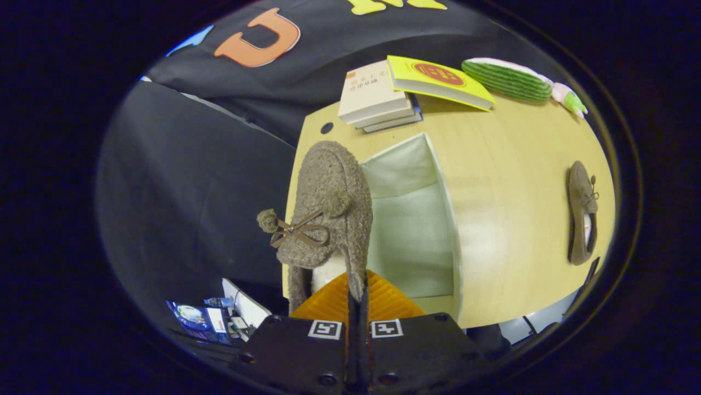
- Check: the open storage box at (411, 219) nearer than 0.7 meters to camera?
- yes
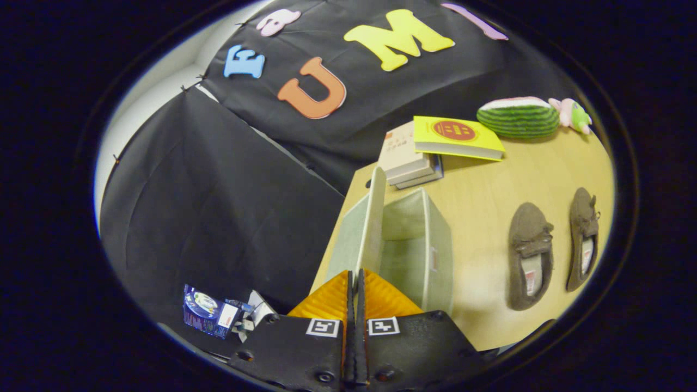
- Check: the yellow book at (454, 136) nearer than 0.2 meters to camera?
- no
